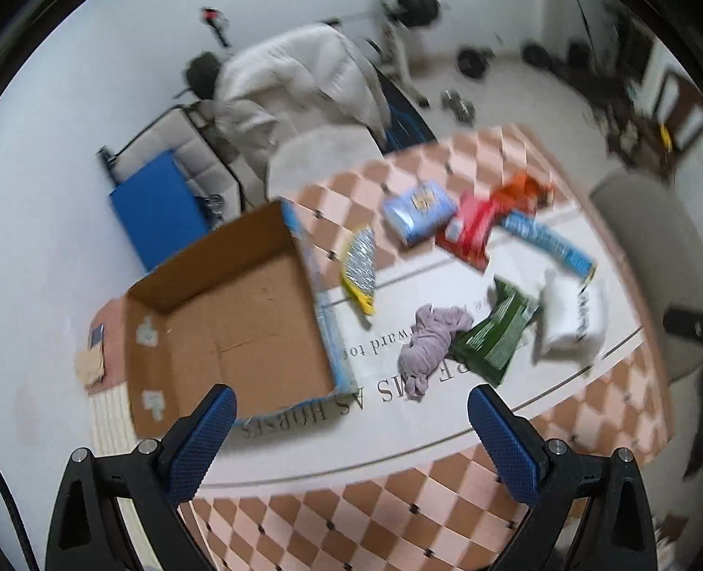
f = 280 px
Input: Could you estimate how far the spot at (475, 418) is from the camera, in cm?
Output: Around 10.4 centimeters.
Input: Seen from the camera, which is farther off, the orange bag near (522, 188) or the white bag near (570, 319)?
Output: The orange bag.
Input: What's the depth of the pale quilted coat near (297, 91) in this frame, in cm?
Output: Around 82.7 centimeters.
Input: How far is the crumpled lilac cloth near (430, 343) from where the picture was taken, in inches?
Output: Around 12.3 inches.
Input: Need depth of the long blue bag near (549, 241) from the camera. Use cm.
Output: Around 34.0 centimeters.
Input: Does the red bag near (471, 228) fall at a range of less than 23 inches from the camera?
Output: Yes.
